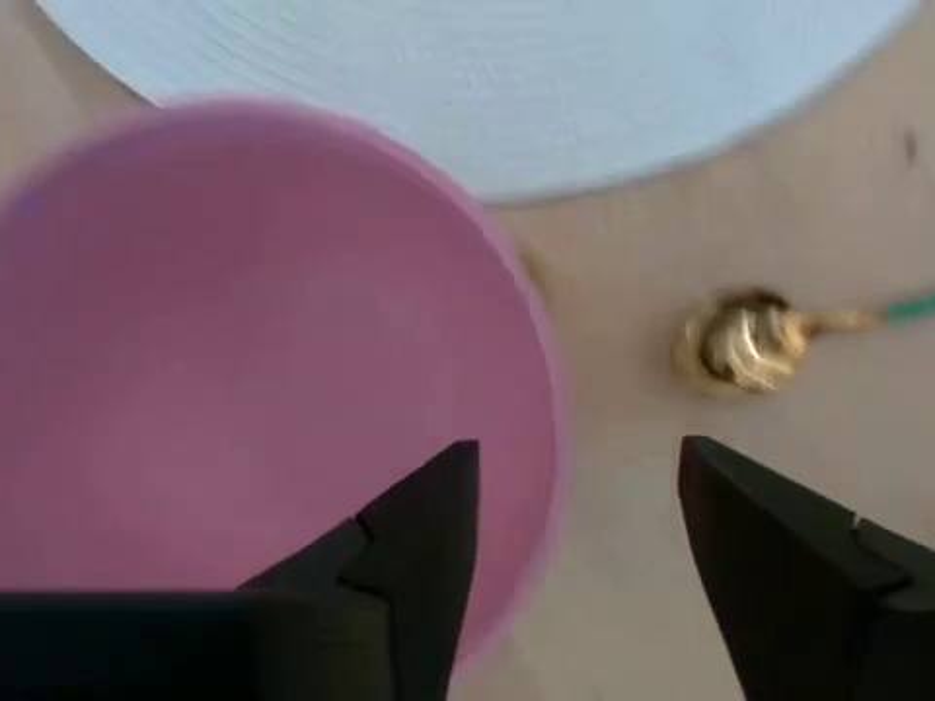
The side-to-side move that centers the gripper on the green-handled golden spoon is 6 cm right.
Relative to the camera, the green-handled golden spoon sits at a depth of 21 cm.
